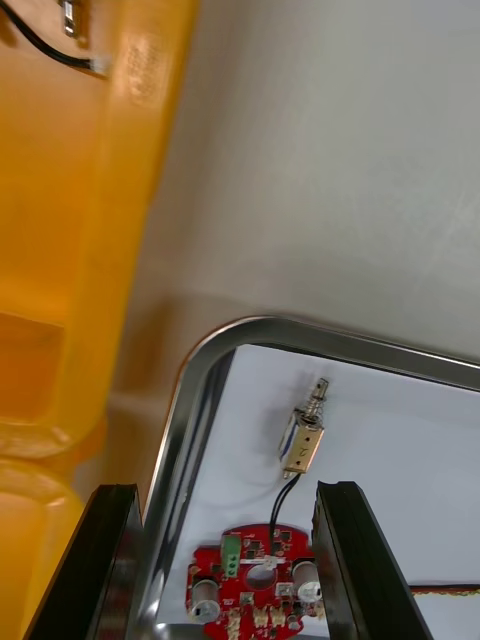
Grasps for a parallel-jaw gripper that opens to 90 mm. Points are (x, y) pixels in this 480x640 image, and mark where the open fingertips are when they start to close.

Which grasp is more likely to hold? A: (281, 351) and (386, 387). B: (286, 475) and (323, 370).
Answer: B

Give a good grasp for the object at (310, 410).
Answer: [[271, 413], [334, 432]]

